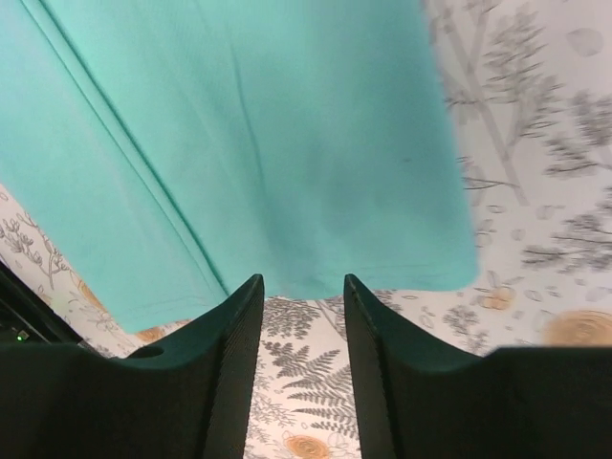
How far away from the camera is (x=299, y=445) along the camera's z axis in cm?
32.9

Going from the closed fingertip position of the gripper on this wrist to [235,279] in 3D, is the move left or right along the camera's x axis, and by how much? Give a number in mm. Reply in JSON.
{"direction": "left", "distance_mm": 42}

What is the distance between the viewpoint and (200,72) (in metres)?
0.166

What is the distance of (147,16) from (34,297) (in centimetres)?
24.8

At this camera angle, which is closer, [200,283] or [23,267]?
[200,283]

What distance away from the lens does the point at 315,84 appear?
158 millimetres

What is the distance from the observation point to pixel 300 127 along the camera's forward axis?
0.558 ft

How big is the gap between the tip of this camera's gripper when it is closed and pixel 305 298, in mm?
82

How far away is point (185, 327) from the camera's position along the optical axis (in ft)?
0.301

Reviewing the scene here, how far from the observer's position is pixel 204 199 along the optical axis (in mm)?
204

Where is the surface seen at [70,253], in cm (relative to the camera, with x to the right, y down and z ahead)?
(-16.1, 1.4, 25.4)

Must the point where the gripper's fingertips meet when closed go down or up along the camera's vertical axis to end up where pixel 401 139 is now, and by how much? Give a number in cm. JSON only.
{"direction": "up", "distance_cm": 6.0}

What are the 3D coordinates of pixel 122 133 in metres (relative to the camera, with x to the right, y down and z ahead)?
(-0.094, -0.052, 0.192)

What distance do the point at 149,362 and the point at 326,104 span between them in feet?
0.426

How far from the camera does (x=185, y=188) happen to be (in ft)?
0.665

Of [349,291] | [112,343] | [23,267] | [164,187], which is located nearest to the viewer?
[349,291]

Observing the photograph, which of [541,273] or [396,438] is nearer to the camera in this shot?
[396,438]

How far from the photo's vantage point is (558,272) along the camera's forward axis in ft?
0.597

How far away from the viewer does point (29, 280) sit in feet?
0.924

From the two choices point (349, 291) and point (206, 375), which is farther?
point (349, 291)

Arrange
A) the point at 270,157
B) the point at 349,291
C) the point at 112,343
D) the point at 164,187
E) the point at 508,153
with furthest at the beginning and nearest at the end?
the point at 112,343, the point at 164,187, the point at 270,157, the point at 508,153, the point at 349,291

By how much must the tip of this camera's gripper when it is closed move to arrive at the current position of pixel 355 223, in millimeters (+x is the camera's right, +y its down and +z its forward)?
(26, -24, 42)

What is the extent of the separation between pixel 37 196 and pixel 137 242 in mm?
67

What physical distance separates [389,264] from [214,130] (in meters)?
0.112

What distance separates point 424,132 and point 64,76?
0.567 ft

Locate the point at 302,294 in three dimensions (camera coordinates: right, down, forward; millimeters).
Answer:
(-2, 36, 227)

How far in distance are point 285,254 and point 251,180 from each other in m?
0.048
